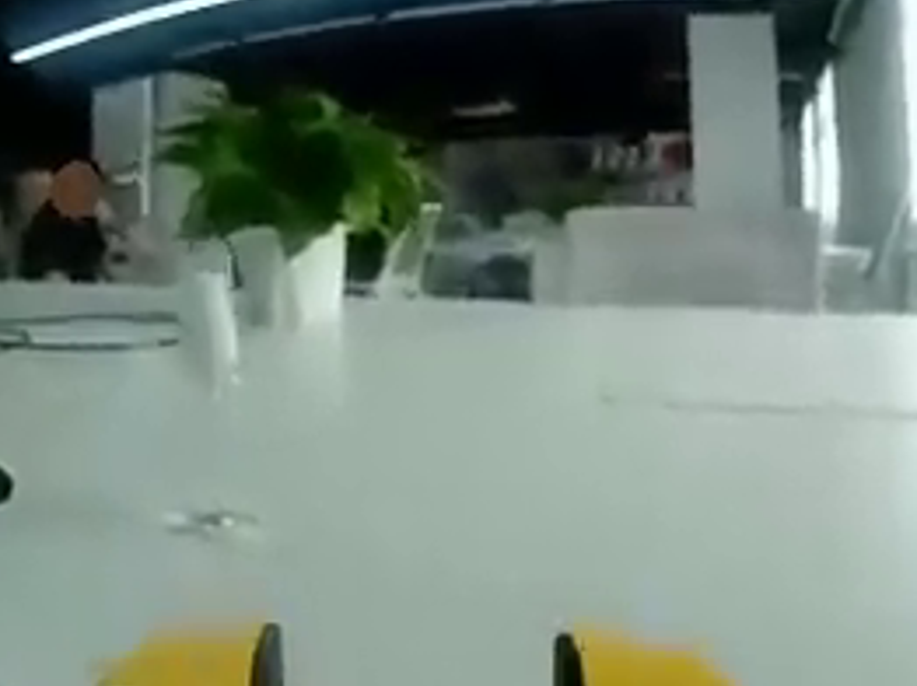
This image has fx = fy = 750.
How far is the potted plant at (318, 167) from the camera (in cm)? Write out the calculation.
True size ≈ 24.6 cm
Edges: (231, 244), (373, 120)
Size in pixels = sqrt((373 - 231)^2 + (244 - 120)^2) = 189 px
Depth = focal length * true size / size in pixels = 750 * 24.6 / 189 = 97.6 cm
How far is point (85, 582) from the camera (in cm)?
24.8
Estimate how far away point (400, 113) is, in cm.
505.1
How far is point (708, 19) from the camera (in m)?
4.911
